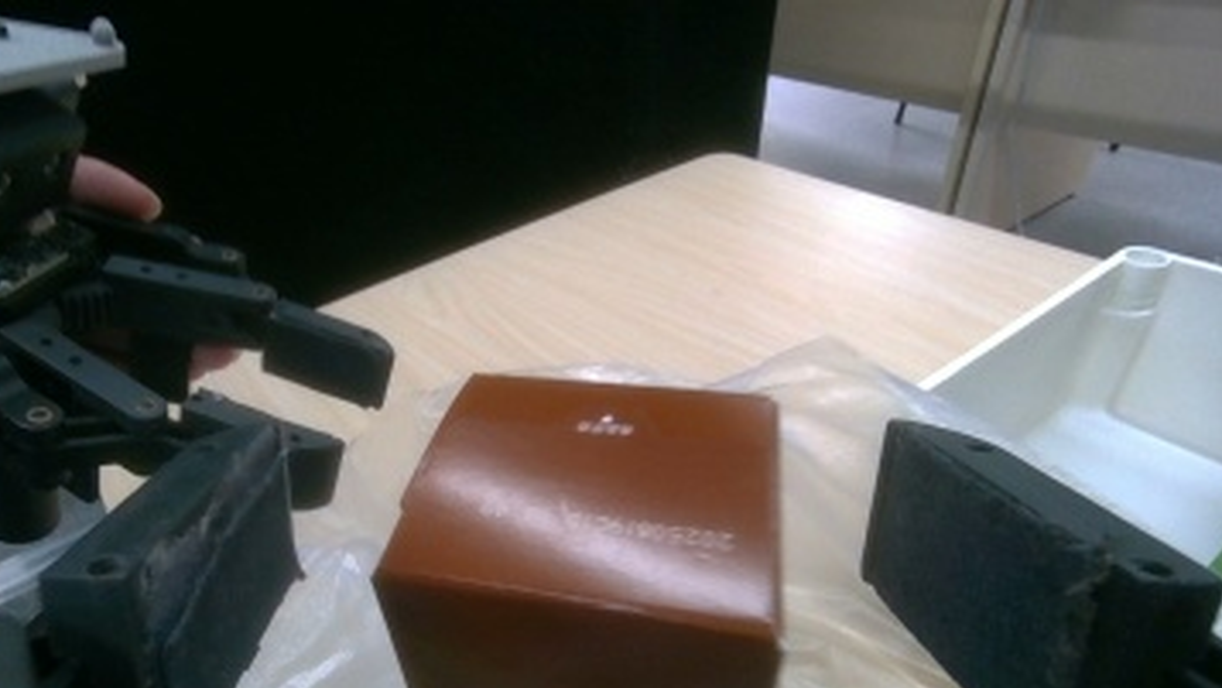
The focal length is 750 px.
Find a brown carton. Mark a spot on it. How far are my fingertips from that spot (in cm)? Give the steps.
Where the fingertips would meet: pixel (568, 456), depth ≈ 11.2 cm
Brown carton: pixel (576, 573), depth ≈ 9.4 cm
Forward = object depth - fingertip depth = 9.4 - 11.2 = -1.8 cm
Right of the fingertips ≈ 0.0 cm
Down from the fingertips ≈ 1.4 cm
Straight-line distance = √(forward² + right² + down²) = √((-1.8)² + 0.0² + 1.4²) = 2.3 cm
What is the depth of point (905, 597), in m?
0.092
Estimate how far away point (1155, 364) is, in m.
0.346
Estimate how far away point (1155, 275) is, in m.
0.331
